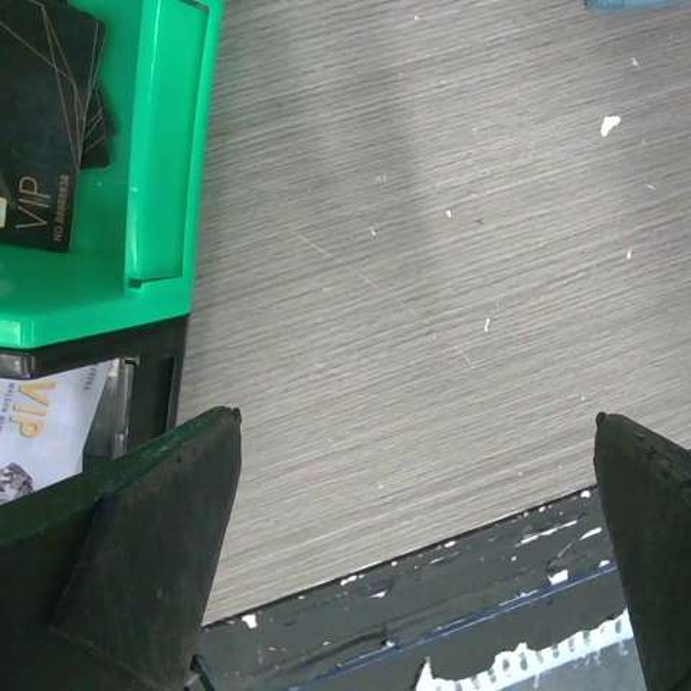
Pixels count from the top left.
The left-right offset of the dark credit card at (0, 53) with respect to the end effector is 0.141m left.
Projected onto the approach axis, the distance from the fingertips to the dark credit card at (0, 53) comes to 0.128m.
